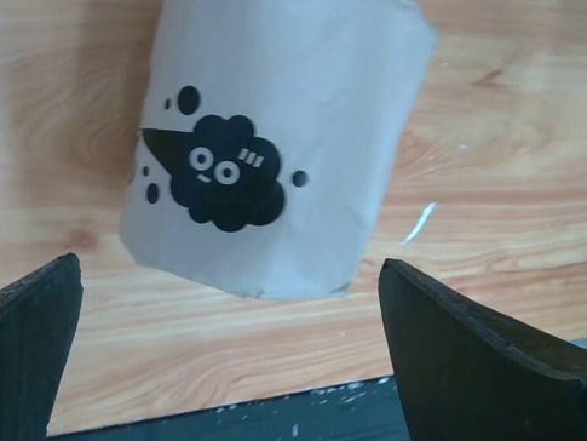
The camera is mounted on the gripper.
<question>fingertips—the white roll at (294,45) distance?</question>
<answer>It's 77 millimetres.</answer>
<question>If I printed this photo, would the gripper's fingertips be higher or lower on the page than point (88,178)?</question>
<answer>In the photo, the gripper's fingertips appear lower than point (88,178).</answer>
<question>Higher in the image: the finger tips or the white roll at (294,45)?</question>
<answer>The white roll at (294,45) is higher in the image.</answer>
